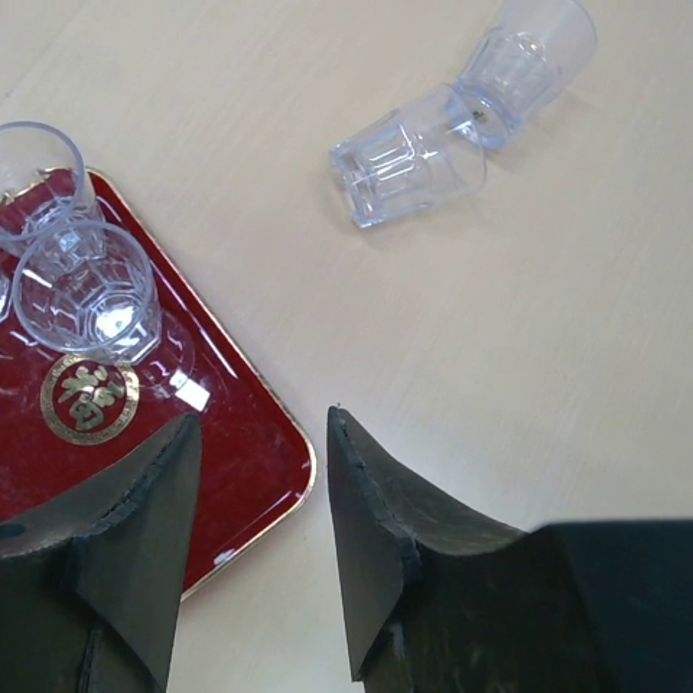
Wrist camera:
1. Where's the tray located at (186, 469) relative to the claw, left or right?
left
